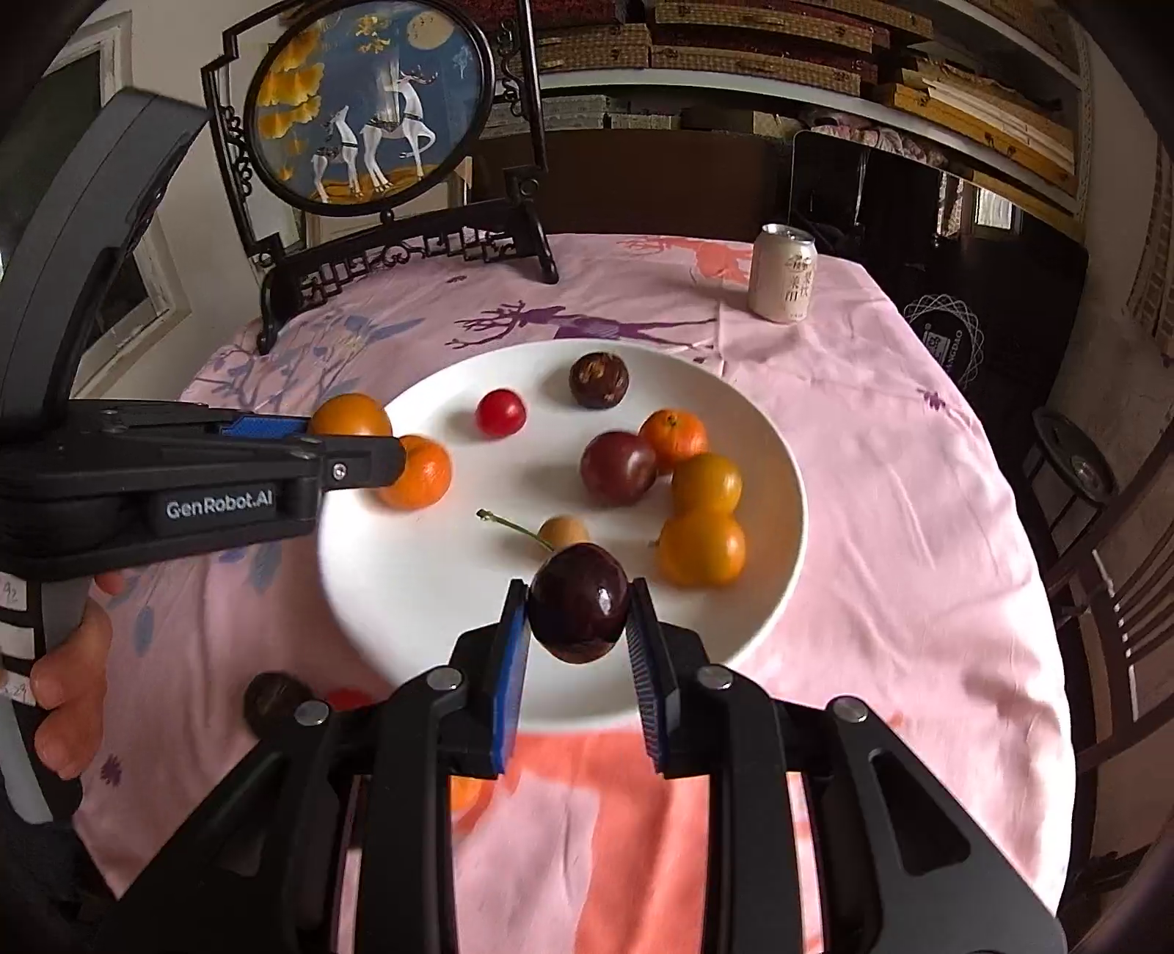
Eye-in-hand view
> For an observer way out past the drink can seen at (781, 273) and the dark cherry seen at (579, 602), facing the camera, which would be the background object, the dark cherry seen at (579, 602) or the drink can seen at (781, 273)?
the dark cherry
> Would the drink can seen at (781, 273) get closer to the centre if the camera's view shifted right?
yes
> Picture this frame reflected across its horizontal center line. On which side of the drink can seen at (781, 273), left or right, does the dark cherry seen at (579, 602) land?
left
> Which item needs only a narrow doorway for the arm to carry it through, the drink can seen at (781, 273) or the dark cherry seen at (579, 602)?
the dark cherry
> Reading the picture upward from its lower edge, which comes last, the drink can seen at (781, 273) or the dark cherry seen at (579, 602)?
the drink can
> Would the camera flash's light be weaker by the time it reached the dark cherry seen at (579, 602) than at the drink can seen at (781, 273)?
no
